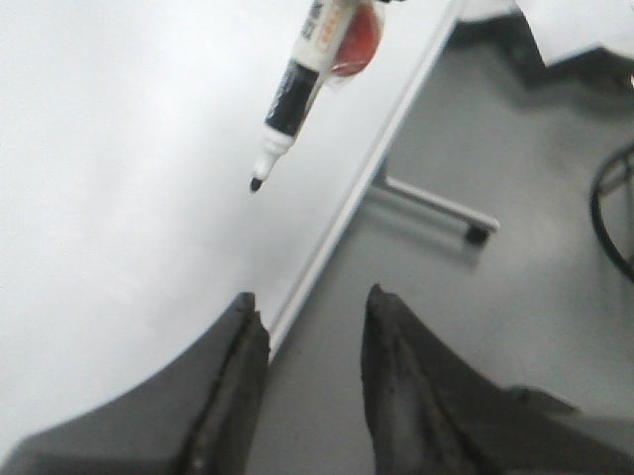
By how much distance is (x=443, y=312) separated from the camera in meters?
1.19

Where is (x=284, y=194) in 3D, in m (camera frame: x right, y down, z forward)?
(-0.027, -0.017, 0.398)

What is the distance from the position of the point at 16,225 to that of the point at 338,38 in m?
0.22

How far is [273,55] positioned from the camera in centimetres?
38.0

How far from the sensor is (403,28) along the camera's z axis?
53.2 cm

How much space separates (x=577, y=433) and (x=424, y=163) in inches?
57.11

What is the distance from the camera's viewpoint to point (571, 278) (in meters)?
1.25

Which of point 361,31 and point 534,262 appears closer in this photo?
point 361,31

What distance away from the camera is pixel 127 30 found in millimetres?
310

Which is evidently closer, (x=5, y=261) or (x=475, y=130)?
(x=5, y=261)

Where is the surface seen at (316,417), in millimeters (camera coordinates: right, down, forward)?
(-3, 427, 1033)

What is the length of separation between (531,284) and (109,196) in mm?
1161

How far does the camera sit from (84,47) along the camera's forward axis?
29.7 cm

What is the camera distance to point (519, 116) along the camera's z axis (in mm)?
1579

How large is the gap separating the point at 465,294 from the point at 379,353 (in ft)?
3.86

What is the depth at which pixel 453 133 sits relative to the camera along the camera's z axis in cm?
154.8

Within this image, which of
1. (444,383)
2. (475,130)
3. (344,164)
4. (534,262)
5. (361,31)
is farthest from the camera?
(475,130)

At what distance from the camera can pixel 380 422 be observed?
0.353 ft

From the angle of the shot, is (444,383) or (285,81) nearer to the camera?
(444,383)

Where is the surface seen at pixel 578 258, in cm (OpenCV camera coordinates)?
(68.0, 11.3, 127.9)

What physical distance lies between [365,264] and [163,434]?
3.963 feet

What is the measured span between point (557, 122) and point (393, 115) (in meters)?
1.25

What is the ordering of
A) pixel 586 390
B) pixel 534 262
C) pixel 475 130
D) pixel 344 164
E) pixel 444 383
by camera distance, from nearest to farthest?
pixel 444 383 < pixel 344 164 < pixel 586 390 < pixel 534 262 < pixel 475 130
